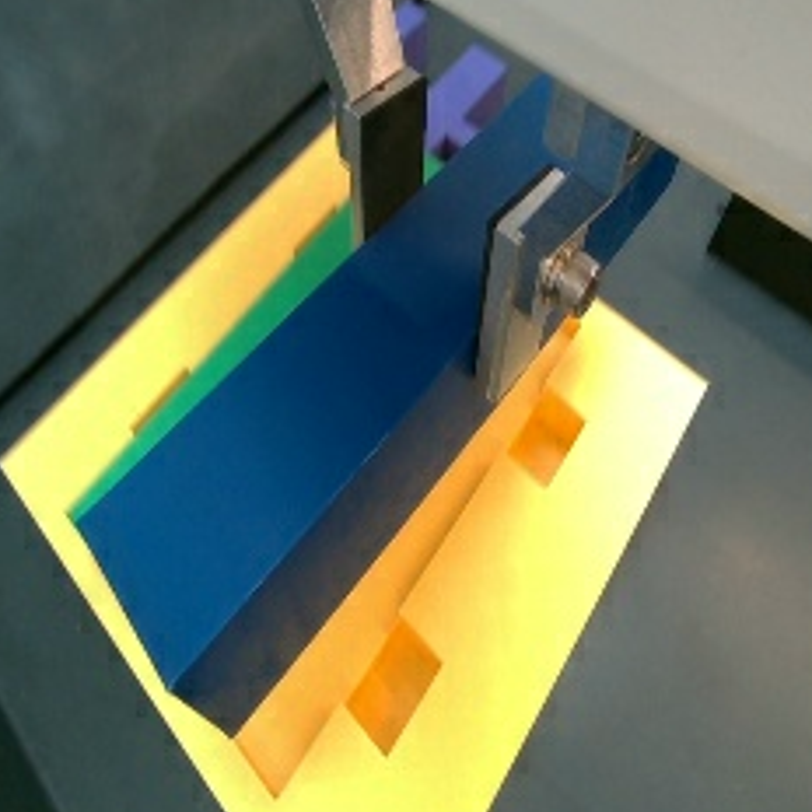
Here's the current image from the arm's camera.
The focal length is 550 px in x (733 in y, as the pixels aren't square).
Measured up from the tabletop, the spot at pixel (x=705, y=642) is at 0mm.
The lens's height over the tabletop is 270mm.
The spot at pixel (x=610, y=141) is 204mm above the tabletop.
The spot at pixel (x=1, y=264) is 38mm above the tabletop.
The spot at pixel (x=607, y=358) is 54mm above the tabletop.
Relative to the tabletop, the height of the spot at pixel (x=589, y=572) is 54mm.
